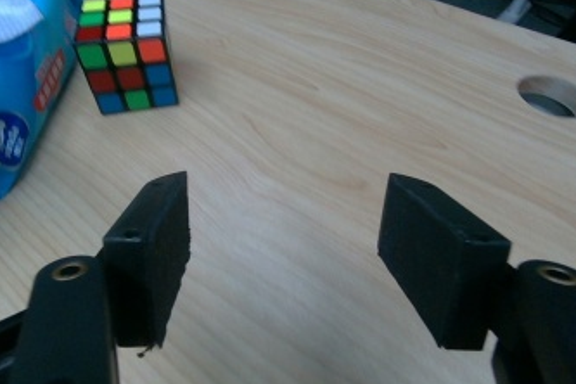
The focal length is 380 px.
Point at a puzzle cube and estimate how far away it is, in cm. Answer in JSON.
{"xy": [123, 45], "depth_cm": 22.8}
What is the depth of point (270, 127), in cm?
25.8
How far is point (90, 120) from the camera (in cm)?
26.4
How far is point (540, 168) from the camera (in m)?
0.23
